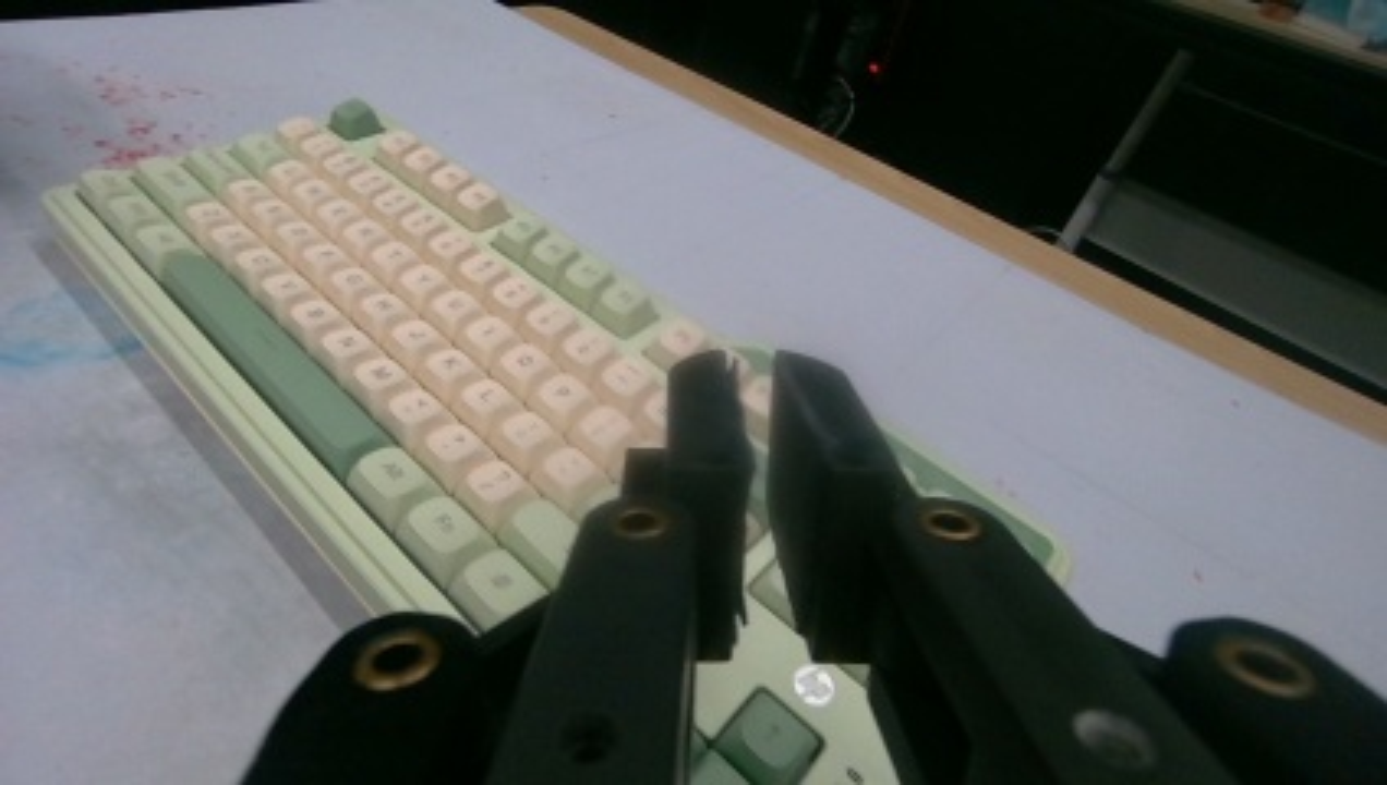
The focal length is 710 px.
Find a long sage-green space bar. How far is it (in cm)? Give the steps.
Pixel: (335, 426)
Endpoints: (249, 380), (289, 341)
Size in the image = √((289 − 249)² + (380 − 341)²) = 56 px
Physical size ≈ 1.6 cm
Depth = focal length × physical size ÷ size in the image = 710 × 1.6 ÷ 56 = 20.3 cm
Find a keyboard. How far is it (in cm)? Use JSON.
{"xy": [420, 351], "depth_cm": 23.1}
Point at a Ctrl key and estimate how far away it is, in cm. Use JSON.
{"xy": [767, 744], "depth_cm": 15.9}
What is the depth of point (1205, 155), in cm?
134.0
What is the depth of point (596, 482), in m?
0.205
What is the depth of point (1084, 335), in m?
0.371
